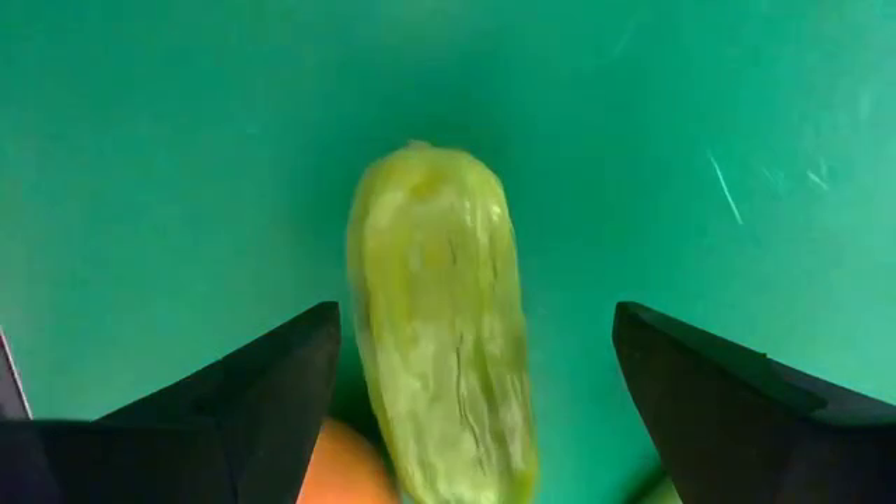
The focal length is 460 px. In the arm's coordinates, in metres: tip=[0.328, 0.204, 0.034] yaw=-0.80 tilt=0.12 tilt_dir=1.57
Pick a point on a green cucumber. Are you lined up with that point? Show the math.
Green cucumber: pixel (447, 336)
Spot straight below the gripper: (489, 326)
Gap right in the picture ≈ -0.011 m
Gap up in the picture ≈ -0.002 m
Picture right, in the arm's axes = (cos(yaw), sin(yaw)) = (cos(-0.80), sin(-0.80)) = (0.697, -0.717)
Picture up, in the arm's axes = (-sin(yaw), cos(yaw)) = (0.717, 0.697)
Move = gap right × picture right + gap up × picture up = -0.011 × (0.697, -0.717) + (-0.002) × (0.717, 0.697) = (-0.009, 0.006) m
New position = tip + move = (0.328, 0.204) + (-0.009, 0.006) = (0.319, 0.210) m
Length of the move = √((-0.009)² + 0.006²) = 0.011 m
Lined up (within 0.02 m)? 0.011 < 0.02, so yes
